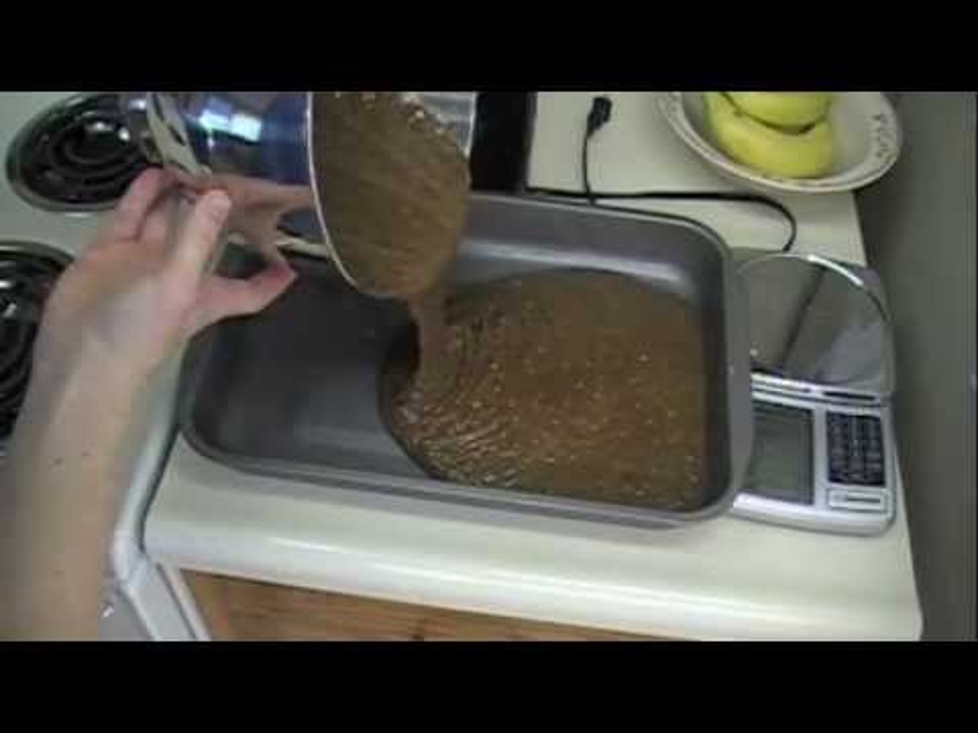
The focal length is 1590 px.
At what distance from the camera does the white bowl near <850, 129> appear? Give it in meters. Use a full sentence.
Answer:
The range from the camera to the white bowl near <850, 129> is 1.35 m.
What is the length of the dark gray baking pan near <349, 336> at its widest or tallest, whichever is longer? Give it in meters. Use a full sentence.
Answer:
From one end to the other, the dark gray baking pan near <349, 336> is roughly 0.44 m.
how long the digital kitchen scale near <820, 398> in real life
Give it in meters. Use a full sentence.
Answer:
Along its longest axis, the digital kitchen scale near <820, 398> measures 0.21 m.
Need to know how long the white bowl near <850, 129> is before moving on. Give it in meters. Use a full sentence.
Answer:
Tip to tip, the white bowl near <850, 129> measures about 0.19 m.
